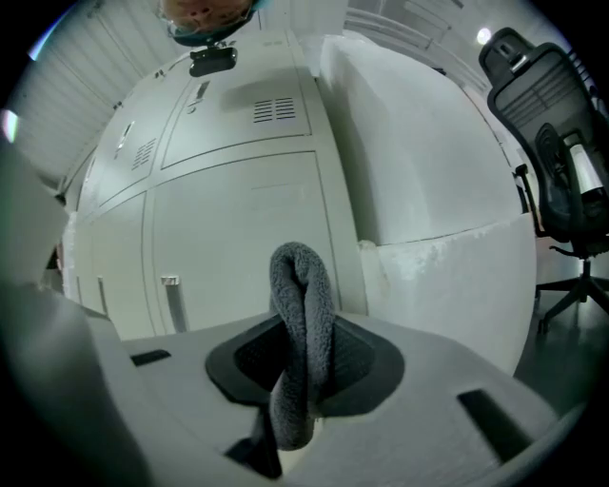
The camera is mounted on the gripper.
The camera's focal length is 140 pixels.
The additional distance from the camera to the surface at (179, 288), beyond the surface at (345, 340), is eight centimetres.
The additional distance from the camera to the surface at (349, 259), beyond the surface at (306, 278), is seven centimetres.
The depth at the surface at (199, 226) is sixteen centimetres.
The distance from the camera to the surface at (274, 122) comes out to eighteen centimetres.
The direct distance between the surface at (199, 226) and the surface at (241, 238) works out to six centimetres.
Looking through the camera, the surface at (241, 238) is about sixteen centimetres away.
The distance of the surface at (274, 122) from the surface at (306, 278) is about twenty-three centimetres.
